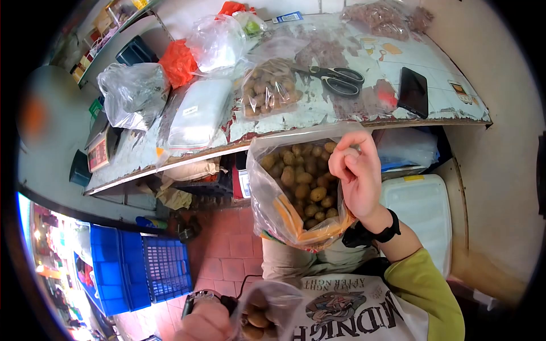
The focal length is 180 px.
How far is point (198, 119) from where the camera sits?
32.1 cm

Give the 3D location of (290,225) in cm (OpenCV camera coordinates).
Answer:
(0.8, 7.3, 25.1)

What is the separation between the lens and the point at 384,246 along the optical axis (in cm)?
29.3

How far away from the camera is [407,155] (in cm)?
58.0

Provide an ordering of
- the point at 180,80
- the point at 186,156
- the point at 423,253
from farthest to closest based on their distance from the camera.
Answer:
the point at 180,80, the point at 186,156, the point at 423,253

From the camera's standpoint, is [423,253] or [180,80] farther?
[180,80]

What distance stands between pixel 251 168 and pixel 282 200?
67 mm

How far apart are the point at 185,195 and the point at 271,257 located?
87.3 cm

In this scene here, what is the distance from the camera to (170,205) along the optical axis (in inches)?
39.43

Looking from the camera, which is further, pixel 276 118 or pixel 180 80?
pixel 180 80

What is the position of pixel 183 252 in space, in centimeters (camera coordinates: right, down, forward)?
(-69.1, 52.0, 95.2)

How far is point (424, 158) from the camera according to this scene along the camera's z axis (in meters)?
0.523

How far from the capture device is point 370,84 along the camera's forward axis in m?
0.319

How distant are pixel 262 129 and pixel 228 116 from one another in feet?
0.303

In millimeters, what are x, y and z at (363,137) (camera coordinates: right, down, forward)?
(92, -45, 188)

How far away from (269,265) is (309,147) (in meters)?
0.343

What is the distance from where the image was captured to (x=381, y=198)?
0.628m

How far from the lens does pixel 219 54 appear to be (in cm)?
38.0

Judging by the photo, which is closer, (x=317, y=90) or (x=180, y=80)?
(x=317, y=90)

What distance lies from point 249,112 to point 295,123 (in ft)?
0.286

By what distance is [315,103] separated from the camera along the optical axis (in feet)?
1.054

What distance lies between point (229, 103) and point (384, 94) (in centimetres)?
34.6

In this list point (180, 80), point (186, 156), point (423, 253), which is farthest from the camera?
point (180, 80)
